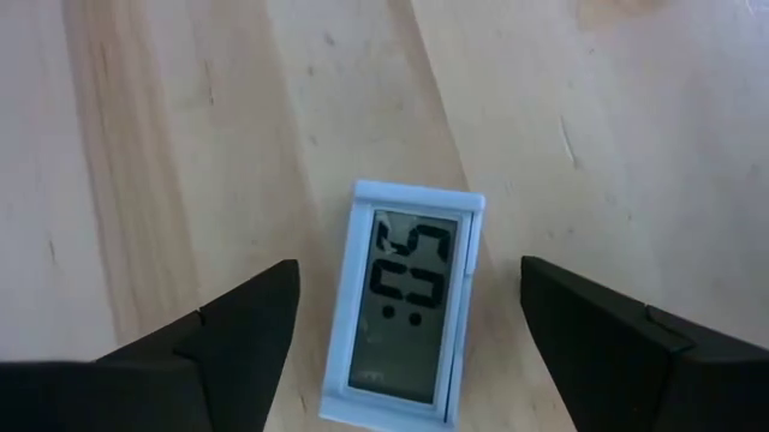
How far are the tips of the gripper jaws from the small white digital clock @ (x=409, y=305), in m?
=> 0.015
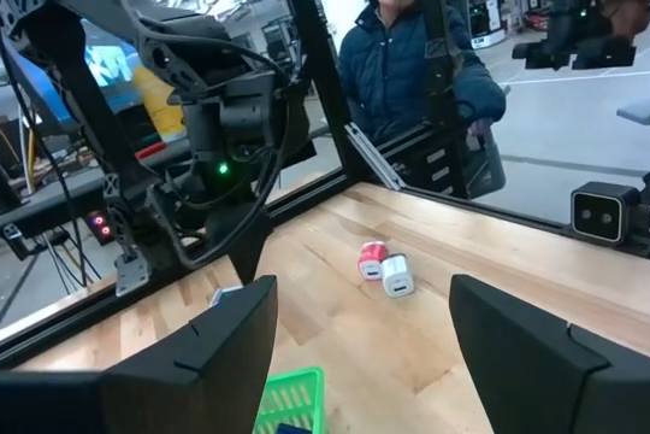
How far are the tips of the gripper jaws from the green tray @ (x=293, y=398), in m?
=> 0.192
